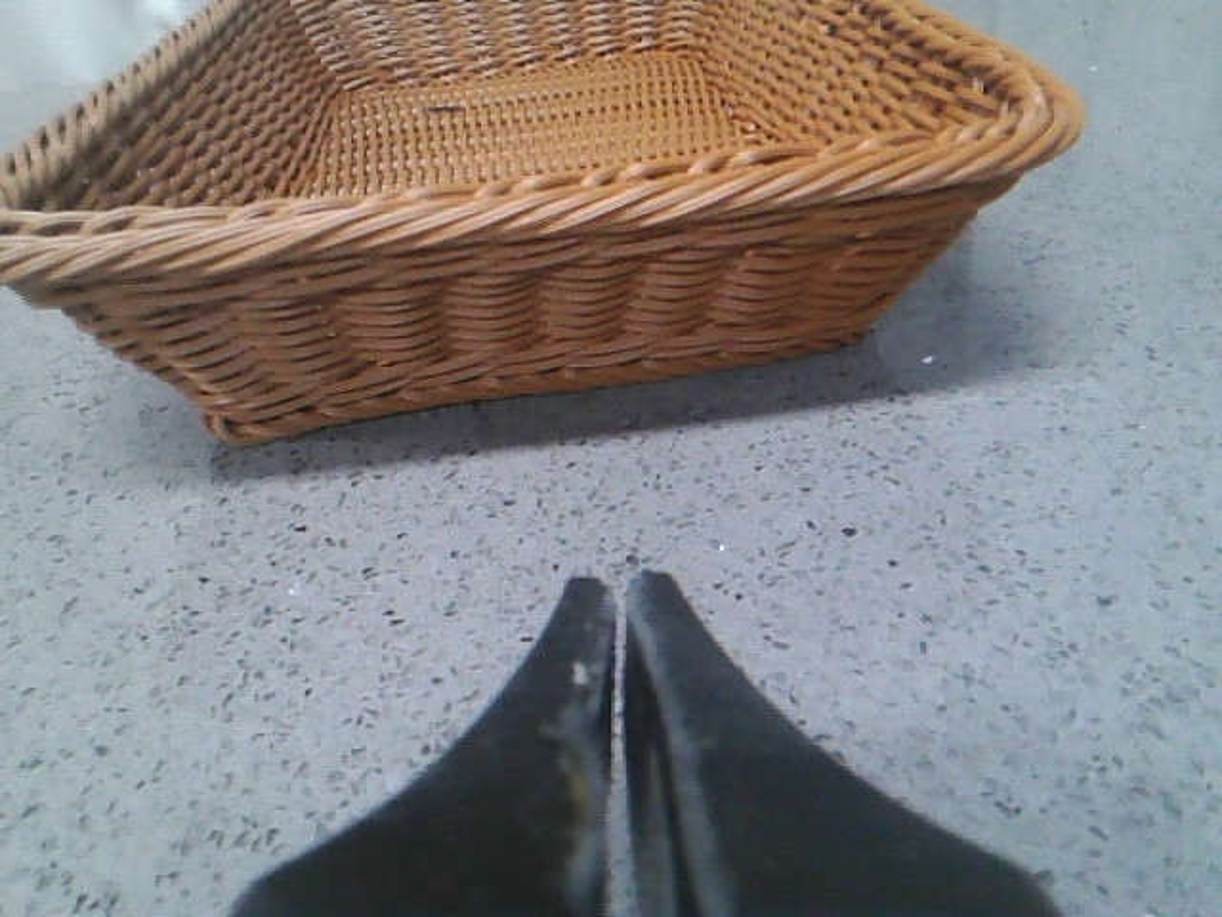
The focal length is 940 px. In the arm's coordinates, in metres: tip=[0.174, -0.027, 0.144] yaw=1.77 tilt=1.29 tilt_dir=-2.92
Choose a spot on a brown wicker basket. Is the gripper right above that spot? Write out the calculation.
Brown wicker basket: at (333, 211)
Going straight down, the gripper lands at: (620, 869)
Gap right in the picture ≈ -0.051 m
Gap up in the picture ≈ 0.094 m
Picture right, in the arm's axes = (cos(yaw), sin(yaw)) = (cos(1.77), sin(1.77)) = (-0.198, 0.980)
Picture up, in the arm's axes = (-sin(yaw), cos(yaw)) = (-0.980, -0.198)
Move = gap right × picture right + gap up × picture up = -0.051 × (-0.198, 0.980) + 0.094 × (-0.980, -0.198) = (-0.082, -0.069) m
Goal = tip + move = (0.174, -0.027) + (-0.082, -0.069) = (0.092, -0.096) m
Distance to move = √((-0.082)² + (-0.069)²) = 0.107 m
Lined up (within 0.02 m)? 0.107 ≥ 0.02, so no
